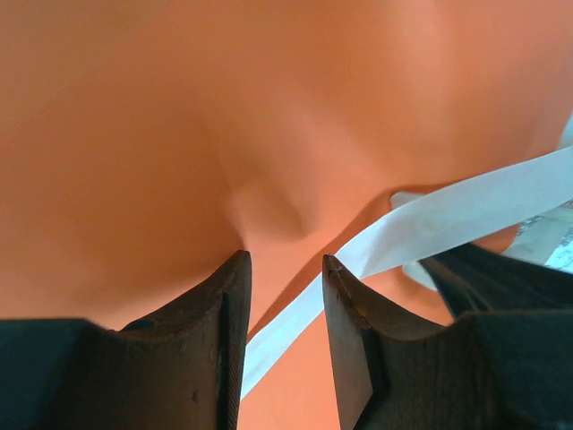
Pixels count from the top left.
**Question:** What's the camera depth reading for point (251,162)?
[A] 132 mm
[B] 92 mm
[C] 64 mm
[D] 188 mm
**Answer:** A

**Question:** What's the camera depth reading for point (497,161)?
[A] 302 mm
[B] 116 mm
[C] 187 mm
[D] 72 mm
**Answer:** C

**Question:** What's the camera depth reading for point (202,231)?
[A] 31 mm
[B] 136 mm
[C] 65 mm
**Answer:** B

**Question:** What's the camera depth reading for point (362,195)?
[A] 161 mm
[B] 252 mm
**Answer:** A

